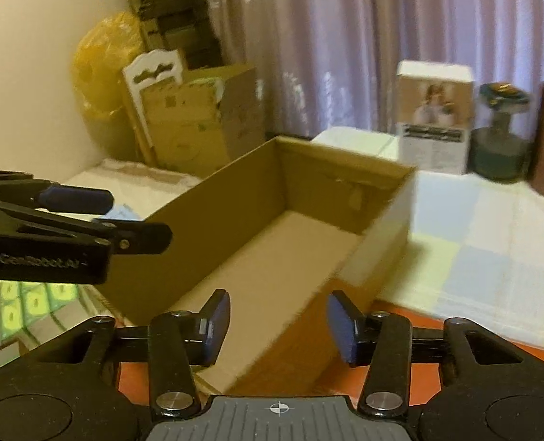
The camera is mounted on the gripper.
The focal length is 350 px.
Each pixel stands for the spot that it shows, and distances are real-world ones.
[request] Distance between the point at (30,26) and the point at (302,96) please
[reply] 138.6 cm
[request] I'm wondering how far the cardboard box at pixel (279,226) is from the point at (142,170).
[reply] 107.3 cm
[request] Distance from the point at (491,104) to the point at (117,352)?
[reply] 62.2 cm
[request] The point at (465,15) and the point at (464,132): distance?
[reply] 95.7 cm
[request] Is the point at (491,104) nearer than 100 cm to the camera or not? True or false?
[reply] True
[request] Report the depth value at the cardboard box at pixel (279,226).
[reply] 54.3 cm
